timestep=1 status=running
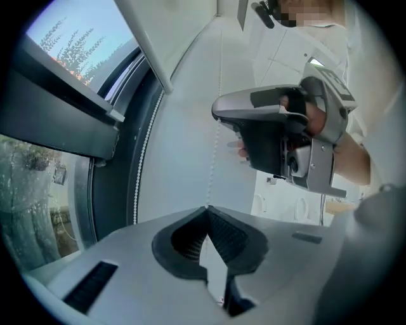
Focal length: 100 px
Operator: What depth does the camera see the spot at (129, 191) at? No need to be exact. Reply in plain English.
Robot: Approximately 148 millimetres.
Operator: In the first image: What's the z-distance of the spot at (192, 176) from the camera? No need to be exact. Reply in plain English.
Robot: I'd estimate 175 millimetres.
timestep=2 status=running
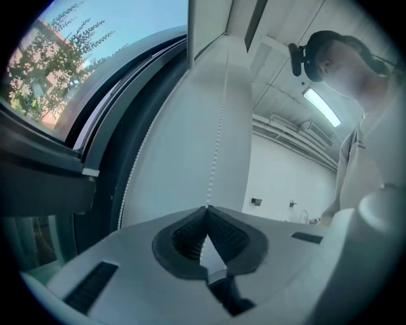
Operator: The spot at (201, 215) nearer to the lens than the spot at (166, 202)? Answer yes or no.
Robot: yes
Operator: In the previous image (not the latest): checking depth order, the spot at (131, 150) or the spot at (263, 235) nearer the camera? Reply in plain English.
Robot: I'd say the spot at (263, 235).
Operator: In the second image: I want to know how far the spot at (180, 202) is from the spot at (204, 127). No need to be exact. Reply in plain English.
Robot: About 157 millimetres apart.
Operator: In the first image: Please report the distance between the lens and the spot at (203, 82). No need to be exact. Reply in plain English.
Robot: Close to 196 millimetres.
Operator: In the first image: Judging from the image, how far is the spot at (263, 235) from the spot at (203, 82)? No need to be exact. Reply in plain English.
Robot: Best guess: 286 millimetres.
